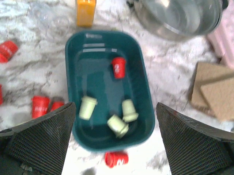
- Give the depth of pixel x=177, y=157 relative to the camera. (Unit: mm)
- approx. 98mm
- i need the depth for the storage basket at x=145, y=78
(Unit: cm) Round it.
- approx. 31cm
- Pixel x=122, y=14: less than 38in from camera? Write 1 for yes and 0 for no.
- 1
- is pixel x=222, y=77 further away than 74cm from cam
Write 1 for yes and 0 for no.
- 0
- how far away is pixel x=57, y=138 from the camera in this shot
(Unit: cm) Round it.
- approx. 11cm
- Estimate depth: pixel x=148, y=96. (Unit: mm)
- approx. 303mm
